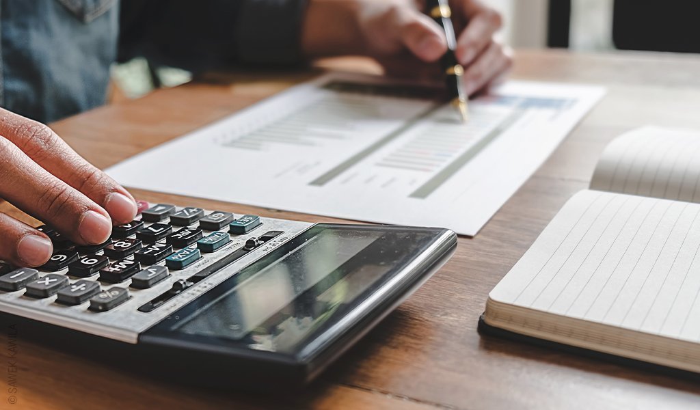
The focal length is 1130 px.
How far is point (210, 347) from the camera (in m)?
0.452
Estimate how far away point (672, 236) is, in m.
0.518
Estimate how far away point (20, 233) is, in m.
0.508
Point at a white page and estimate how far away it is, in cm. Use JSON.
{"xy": [370, 152], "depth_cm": 67.8}
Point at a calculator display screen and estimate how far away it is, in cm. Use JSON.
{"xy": [300, 286], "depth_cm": 48.4}
